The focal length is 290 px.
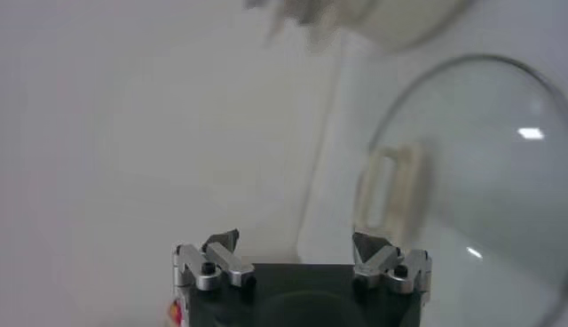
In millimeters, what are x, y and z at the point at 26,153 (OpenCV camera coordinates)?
(-530, -23, 591)

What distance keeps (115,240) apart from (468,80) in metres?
0.704

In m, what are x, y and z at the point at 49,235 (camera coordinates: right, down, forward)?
(-0.507, 0.150, 0.620)

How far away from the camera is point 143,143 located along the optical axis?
619 mm

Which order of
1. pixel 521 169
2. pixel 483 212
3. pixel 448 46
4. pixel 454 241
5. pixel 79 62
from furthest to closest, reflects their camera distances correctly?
pixel 79 62 → pixel 448 46 → pixel 454 241 → pixel 483 212 → pixel 521 169

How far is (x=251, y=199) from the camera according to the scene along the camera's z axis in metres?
0.672

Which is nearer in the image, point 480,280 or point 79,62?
point 480,280

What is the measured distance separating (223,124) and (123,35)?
0.261 m

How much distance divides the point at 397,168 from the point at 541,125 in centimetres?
11.7

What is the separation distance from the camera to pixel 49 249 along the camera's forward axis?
62.5 centimetres

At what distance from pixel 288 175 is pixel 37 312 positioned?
0.633m

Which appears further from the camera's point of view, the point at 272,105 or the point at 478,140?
the point at 272,105

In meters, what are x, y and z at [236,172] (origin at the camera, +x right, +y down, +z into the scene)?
(-0.110, 0.018, 0.658)

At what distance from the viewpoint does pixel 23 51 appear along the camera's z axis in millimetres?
564

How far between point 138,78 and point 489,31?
0.596m

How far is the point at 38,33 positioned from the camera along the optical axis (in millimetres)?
562

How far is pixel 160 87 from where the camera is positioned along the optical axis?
607mm

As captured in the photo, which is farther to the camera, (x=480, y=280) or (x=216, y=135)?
(x=216, y=135)

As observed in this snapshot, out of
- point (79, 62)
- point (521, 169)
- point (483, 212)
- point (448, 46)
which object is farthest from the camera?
point (79, 62)

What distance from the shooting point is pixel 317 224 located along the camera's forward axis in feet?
1.928

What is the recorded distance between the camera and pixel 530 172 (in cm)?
20.2

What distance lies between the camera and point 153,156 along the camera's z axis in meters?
0.627

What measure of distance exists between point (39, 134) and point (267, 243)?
53.2cm
